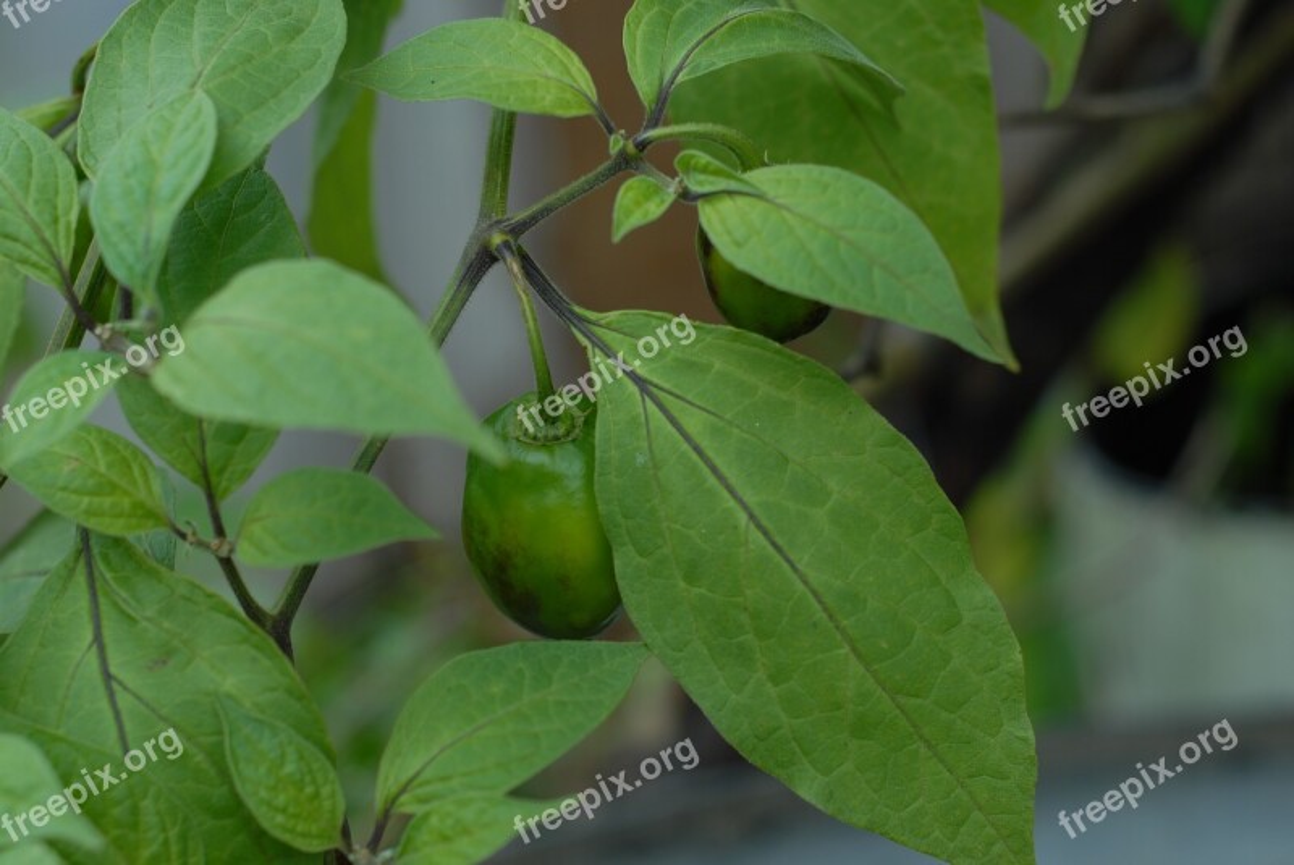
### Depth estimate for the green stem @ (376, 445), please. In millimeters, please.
305 mm

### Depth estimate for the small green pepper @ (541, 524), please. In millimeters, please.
313 mm

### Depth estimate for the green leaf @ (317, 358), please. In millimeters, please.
242 mm

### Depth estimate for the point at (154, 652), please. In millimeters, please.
293 mm

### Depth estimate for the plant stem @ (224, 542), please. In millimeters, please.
299 mm

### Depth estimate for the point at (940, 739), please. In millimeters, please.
298 mm

